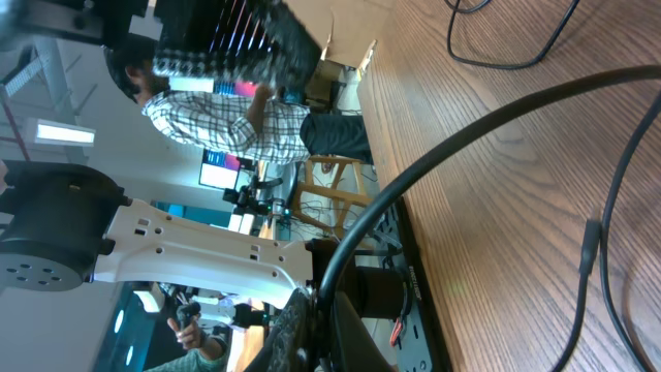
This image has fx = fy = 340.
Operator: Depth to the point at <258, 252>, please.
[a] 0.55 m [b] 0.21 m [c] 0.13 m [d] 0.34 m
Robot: [d]
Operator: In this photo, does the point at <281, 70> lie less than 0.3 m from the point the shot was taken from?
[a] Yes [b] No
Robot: [a]
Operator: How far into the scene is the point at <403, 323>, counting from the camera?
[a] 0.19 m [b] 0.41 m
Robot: [b]
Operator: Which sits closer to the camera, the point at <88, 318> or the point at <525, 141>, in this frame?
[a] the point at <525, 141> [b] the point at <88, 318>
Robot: [a]
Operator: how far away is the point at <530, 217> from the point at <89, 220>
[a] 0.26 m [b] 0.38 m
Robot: [b]
